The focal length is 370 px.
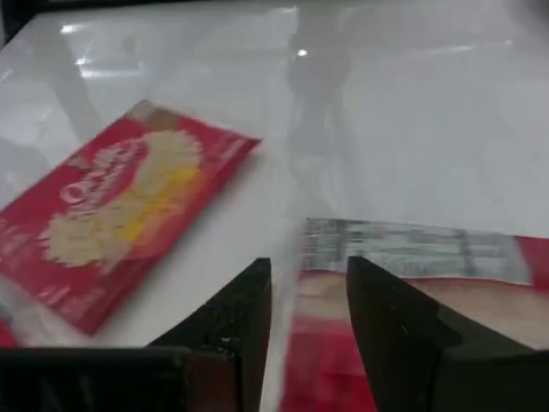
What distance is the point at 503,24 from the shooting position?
1.169 feet

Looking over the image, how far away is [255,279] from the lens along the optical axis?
3.42 inches

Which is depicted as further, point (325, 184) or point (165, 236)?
point (325, 184)

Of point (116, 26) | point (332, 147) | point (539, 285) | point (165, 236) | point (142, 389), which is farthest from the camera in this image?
point (116, 26)

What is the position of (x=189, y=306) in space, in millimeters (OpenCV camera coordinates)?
(-43, 51, 186)

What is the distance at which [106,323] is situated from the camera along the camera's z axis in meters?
0.182

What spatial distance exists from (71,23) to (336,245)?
41.7 cm

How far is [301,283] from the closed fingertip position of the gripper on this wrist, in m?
0.073

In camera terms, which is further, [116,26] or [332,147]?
[116,26]

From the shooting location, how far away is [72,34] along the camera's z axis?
402 millimetres

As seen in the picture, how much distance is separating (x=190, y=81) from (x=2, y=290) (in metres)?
0.214

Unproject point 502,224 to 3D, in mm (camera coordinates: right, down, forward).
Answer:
(128, 11, 207)

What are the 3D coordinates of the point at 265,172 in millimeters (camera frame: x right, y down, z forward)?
(-6, -22, 246)

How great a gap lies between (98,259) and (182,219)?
0.158 ft

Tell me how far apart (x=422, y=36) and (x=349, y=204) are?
0.742 feet

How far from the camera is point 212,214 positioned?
22.5 centimetres

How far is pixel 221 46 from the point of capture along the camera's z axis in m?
0.363

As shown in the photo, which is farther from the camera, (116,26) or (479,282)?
(116,26)

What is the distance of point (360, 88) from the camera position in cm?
30.2

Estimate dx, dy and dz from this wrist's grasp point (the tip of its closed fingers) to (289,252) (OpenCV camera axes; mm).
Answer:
(-1, 7, 94)

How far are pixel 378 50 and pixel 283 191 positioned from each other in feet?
0.632

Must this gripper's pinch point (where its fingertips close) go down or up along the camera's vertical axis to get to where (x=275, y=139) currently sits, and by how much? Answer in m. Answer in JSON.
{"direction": "up", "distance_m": 0.067}

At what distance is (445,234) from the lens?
0.644 feet

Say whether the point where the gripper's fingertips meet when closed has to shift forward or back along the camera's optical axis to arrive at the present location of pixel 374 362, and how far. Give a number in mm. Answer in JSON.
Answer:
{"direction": "back", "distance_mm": 25}

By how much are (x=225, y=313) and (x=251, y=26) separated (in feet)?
1.244

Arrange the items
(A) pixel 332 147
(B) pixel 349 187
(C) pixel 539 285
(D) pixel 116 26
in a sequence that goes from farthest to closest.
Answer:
(D) pixel 116 26, (A) pixel 332 147, (B) pixel 349 187, (C) pixel 539 285

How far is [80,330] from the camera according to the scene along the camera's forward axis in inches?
6.65
